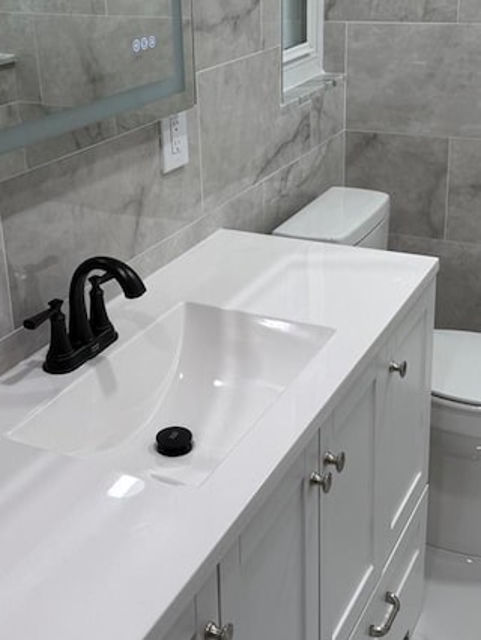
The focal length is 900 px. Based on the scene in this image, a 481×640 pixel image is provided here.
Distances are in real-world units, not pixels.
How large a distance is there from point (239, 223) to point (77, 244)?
0.66 m

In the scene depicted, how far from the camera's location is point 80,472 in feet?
4.04

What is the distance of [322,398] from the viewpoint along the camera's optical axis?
4.55 ft

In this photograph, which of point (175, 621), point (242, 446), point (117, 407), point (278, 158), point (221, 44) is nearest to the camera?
point (175, 621)

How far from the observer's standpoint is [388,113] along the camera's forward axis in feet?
8.96

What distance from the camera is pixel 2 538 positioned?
1.11 meters

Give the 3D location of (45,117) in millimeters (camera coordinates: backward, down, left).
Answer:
(-1450, -331, 319)

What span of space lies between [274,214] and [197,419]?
95 cm

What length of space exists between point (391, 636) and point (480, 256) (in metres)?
1.23

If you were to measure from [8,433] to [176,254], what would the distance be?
728mm

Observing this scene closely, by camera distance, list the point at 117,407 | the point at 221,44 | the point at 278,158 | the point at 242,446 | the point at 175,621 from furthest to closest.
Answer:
1. the point at 278,158
2. the point at 221,44
3. the point at 117,407
4. the point at 242,446
5. the point at 175,621

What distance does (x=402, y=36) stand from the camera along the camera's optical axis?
261 centimetres

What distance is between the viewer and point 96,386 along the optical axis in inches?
58.6

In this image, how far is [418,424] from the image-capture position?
2.00 m

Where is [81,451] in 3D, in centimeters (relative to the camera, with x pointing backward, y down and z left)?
(-143, 20, 25)

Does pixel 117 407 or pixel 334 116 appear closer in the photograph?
pixel 117 407

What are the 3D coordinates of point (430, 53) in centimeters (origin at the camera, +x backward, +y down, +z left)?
(-260, -78, -56)

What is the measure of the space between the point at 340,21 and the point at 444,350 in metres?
1.03

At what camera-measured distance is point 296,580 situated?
4.69 feet

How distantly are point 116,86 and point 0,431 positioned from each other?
0.66 meters

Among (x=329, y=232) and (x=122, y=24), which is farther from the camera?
(x=329, y=232)

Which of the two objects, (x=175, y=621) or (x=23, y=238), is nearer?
(x=175, y=621)

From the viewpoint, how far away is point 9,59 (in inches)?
53.4
